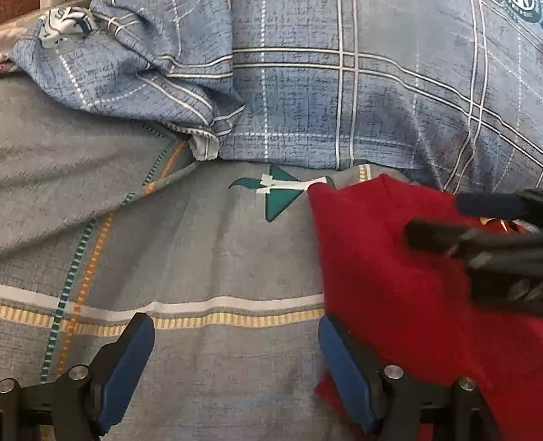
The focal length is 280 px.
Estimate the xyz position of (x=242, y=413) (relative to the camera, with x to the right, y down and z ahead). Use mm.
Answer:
(-11, 89, 105)

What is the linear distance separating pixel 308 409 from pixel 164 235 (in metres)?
0.14

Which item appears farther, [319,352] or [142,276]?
[142,276]

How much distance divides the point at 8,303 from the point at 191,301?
0.339 feet

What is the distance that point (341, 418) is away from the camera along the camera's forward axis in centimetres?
10.5

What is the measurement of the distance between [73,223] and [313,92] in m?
0.22

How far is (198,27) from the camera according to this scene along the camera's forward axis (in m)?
0.20

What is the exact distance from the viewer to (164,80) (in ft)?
0.67

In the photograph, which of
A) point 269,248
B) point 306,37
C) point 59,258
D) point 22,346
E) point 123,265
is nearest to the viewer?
point 22,346

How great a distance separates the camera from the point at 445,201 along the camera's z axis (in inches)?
8.85

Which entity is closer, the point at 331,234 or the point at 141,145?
the point at 331,234

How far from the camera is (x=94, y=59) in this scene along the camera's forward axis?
0.485 ft

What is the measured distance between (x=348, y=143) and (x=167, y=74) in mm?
181

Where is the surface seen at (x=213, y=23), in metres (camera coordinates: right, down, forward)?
(-0.043, -0.170, 0.189)

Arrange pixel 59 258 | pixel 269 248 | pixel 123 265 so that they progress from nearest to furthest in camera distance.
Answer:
pixel 59 258 → pixel 123 265 → pixel 269 248

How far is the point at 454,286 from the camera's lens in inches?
4.86

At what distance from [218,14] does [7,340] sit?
269 mm

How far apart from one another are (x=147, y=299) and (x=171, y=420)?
74mm

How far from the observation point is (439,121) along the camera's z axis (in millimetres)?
227

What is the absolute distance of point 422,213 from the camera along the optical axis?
20.3cm

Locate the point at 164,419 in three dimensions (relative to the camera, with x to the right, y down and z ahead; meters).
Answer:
(-0.048, 0.094, 0.098)

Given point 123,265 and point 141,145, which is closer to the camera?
point 123,265

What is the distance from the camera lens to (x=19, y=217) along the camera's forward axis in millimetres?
96
